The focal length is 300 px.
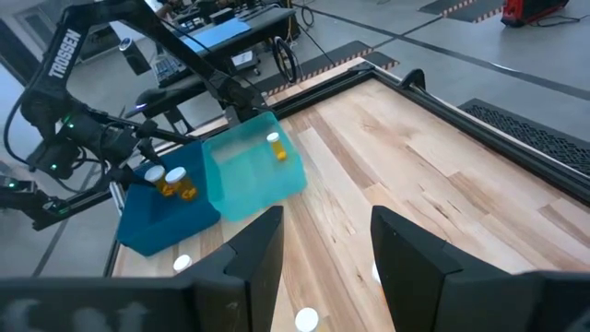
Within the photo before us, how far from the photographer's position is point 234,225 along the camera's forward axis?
569 millimetres

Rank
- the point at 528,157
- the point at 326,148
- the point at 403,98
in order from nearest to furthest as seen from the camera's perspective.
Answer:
the point at 528,157 < the point at 326,148 < the point at 403,98

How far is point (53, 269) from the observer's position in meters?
2.115

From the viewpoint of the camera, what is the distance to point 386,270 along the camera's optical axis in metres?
0.092

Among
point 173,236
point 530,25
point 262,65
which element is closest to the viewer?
point 173,236

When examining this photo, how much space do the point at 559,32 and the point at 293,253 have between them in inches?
136.35

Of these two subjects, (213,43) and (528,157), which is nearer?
(528,157)

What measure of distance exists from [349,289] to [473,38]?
3.529 meters

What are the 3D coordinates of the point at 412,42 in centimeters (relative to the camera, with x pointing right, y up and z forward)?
(132.5, 146.2, 343.5)

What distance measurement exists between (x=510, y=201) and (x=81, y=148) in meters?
0.775

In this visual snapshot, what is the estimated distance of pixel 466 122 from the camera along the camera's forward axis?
1.838 ft

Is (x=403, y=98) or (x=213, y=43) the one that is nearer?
(x=403, y=98)

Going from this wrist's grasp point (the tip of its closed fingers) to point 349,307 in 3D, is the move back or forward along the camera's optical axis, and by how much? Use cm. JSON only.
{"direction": "forward", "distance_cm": 27.6}

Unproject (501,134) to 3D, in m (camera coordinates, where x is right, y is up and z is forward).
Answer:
(0.347, 0.061, 0.507)

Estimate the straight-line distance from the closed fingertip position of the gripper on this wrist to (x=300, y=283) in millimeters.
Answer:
357

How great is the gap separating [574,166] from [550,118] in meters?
1.567

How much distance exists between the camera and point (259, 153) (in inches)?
29.04

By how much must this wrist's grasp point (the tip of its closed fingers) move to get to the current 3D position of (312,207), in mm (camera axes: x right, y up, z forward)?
(18, -50, 433)

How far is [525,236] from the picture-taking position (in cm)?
38.4

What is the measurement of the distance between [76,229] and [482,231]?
2.934 metres

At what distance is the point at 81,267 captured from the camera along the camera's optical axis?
6.700 ft

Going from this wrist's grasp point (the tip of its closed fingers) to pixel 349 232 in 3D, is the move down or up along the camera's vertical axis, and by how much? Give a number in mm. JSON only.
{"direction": "down", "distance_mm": 81}

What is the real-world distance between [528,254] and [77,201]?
989mm

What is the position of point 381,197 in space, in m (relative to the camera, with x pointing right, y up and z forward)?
(0.142, -0.047, 0.509)

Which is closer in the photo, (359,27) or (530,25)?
(530,25)

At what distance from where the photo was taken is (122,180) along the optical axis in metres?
0.634

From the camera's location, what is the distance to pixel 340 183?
568mm
